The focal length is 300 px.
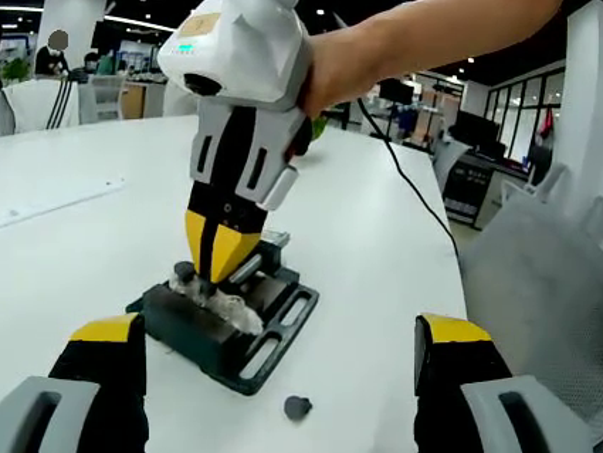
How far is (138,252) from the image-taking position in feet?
1.053

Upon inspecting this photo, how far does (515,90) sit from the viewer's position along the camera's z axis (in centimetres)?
441.0

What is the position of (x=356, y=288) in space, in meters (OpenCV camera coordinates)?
(0.067, 0.076, 0.357)

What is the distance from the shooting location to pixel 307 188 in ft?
2.197

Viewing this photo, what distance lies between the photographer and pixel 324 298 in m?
0.327

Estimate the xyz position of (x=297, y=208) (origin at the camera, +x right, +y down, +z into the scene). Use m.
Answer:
(-0.008, -0.034, 0.550)

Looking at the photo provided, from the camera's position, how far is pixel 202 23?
0.120m

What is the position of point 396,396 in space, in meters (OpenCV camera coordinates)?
(0.082, 0.146, 0.218)

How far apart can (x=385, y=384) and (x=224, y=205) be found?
0.200m

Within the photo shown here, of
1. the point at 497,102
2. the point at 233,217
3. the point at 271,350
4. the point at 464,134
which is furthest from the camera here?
the point at 497,102

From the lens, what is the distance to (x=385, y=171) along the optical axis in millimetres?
1013

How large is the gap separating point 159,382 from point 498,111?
700.5 cm

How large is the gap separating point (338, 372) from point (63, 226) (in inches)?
14.88

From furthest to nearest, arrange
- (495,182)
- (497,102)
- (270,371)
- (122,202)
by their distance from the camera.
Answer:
(497,102)
(495,182)
(122,202)
(270,371)

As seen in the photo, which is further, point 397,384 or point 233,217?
point 397,384

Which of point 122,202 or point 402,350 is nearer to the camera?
point 402,350

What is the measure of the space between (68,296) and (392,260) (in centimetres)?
41.8

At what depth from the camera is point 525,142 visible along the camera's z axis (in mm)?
3893

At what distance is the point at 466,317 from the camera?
0.334m

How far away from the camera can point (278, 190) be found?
18.5 centimetres

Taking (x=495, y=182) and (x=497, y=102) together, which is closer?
(x=495, y=182)

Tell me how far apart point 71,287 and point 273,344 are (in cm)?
20.7

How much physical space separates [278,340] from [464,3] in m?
0.320
